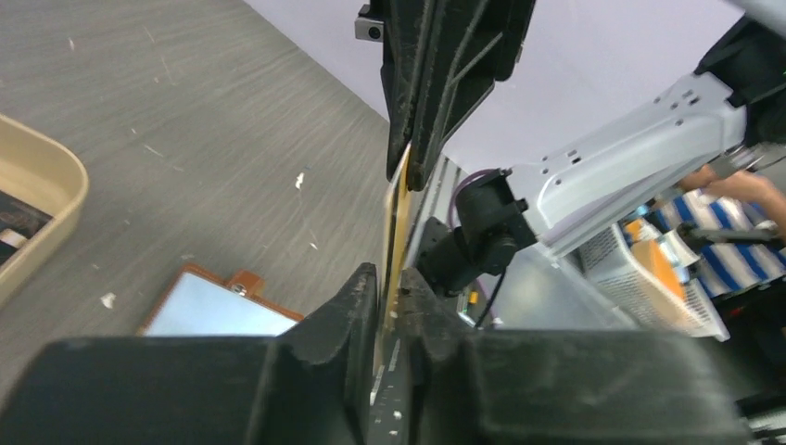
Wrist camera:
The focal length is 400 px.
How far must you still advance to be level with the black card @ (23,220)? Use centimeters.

8.2 centimeters from the fingertips.

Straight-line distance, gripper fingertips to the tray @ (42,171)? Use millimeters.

My estimate: 272 millimeters.

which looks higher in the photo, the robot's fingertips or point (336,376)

In the photo, the robot's fingertips appear higher than point (336,376).

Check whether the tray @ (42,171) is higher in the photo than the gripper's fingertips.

Yes.

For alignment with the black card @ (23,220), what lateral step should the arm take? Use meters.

Should be 0.233 meters to the left.

